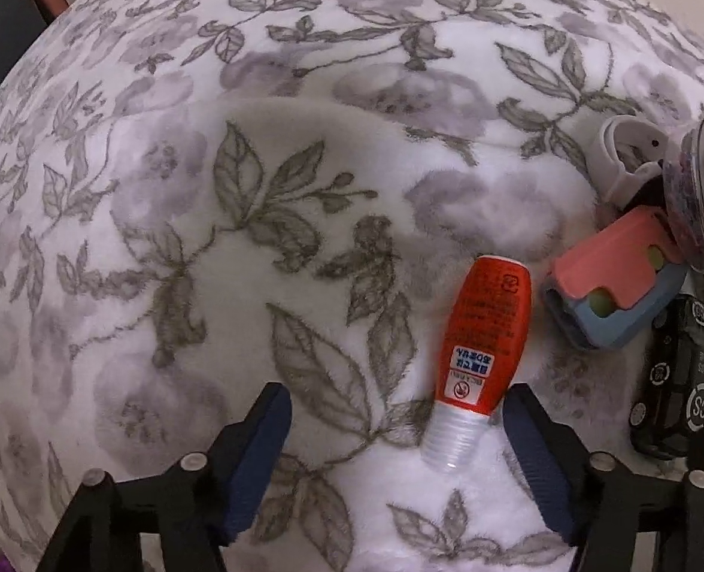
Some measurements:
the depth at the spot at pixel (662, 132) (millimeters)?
approximately 127 mm
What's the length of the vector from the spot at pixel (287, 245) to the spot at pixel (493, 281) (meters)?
approximately 0.081 m
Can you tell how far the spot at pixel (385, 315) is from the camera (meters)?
approximately 0.137 m
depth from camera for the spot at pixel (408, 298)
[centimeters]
approximately 13.7 cm
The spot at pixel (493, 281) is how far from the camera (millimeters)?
approximately 116 mm
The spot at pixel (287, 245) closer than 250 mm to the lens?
yes
